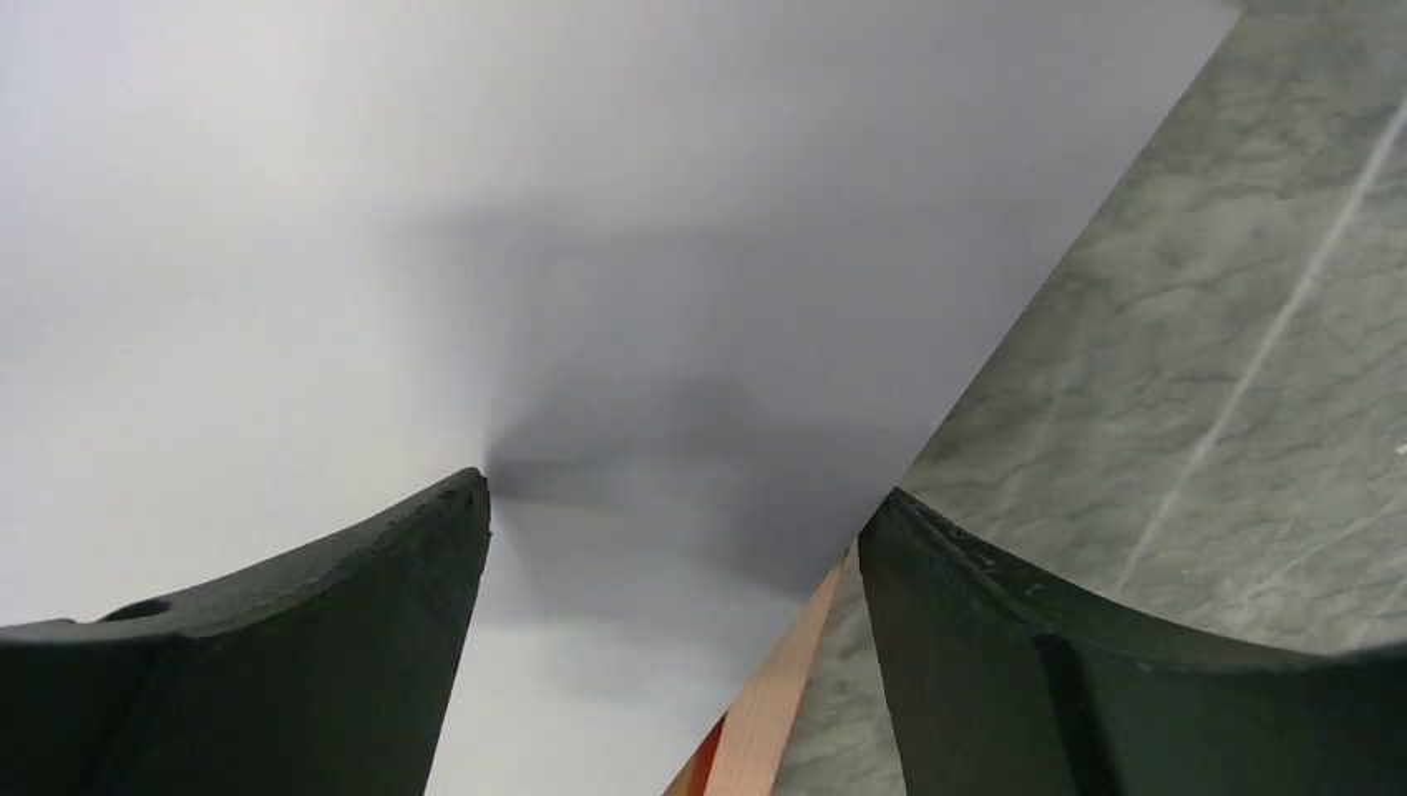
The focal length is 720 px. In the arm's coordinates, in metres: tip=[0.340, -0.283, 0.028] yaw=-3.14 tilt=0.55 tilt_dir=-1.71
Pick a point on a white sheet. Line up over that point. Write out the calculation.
White sheet: at (623, 249)
Spot straight below the gripper: (672, 483)
Gap right in the image ≈ -0.009 m
Gap up in the image ≈ 0.048 m
Image right, in the arm's axes = (cos(yaw), sin(yaw)) = (cos(-3.14), sin(-3.14)) = (-1.000, -0.002)
Image up, in the arm's axes = (-sin(yaw), cos(yaw)) = (0.002, -1.000)
Move = gap right × image right + gap up × image up = -0.009 × (-1.000, -0.002) + 0.048 × (0.002, -1.000) = (0.009, -0.048) m
Goal = tip + move = (0.340, -0.283) + (0.009, -0.048) = (0.349, -0.331) m
Length of the move = √(0.009² + (-0.048)²) = 0.049 m
Already lined up (within 0.02 m)? 0.049 ≥ 0.02, so no
